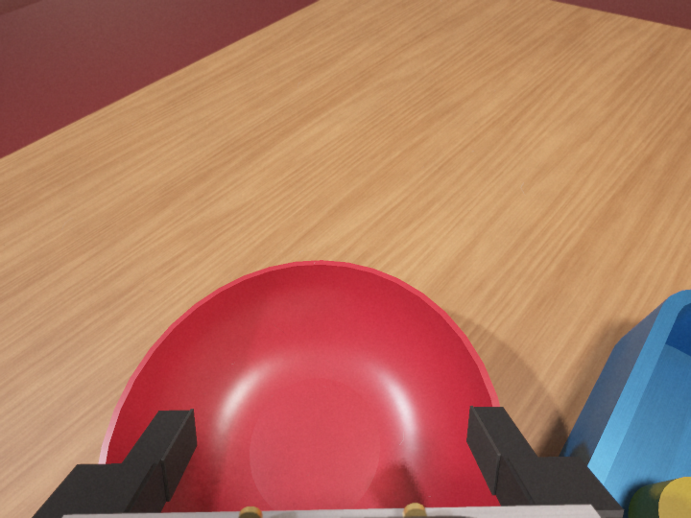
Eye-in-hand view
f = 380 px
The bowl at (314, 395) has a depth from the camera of 20.7 cm.
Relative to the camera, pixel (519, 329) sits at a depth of 22.4 cm.
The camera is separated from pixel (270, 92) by 40.6 cm.
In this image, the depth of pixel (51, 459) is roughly 20.3 cm.
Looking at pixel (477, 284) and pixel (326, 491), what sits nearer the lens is pixel (326, 491).
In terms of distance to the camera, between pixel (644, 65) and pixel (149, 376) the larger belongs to pixel (644, 65).
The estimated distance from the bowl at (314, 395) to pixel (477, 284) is 12.3 cm.
